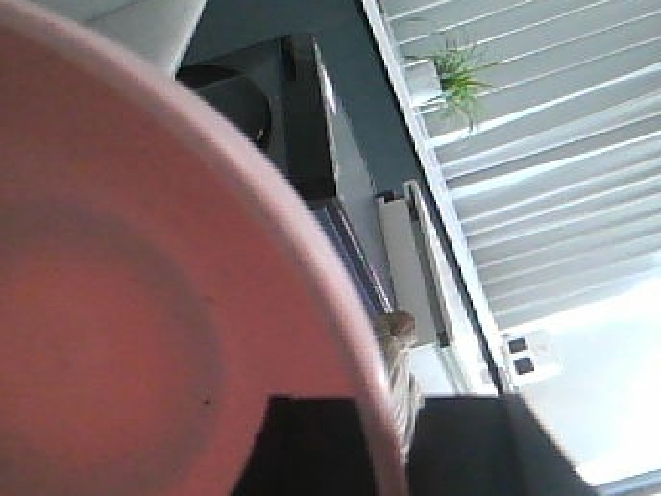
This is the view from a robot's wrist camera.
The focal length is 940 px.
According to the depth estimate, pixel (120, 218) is 0.157 m from the camera.
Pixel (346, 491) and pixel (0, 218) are 0.090 m apart.
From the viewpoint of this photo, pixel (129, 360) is 0.170 m away.
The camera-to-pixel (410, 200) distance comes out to 2.381 m.
